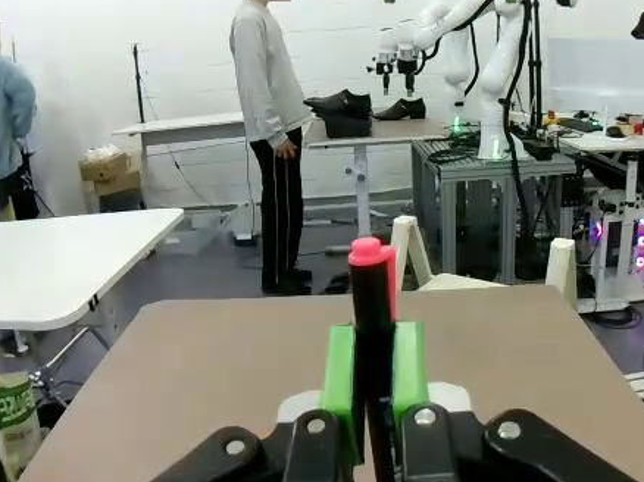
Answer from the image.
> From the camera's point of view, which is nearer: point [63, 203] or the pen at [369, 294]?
pen at [369, 294]
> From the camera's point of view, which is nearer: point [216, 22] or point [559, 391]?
point [559, 391]
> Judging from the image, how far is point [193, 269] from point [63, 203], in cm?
175
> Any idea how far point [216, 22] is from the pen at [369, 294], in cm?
405
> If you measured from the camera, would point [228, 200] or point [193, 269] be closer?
point [193, 269]
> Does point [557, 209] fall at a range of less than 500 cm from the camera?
yes
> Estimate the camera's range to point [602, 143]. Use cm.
214
